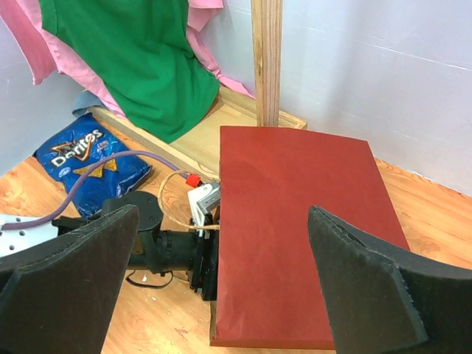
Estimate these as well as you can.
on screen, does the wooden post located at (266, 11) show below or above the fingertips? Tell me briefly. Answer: In the frame, the wooden post located at (266, 11) is above the fingertips.
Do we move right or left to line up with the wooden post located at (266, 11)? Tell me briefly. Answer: It's right for the wooden post located at (266, 11).
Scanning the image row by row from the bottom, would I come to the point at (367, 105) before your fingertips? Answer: No.
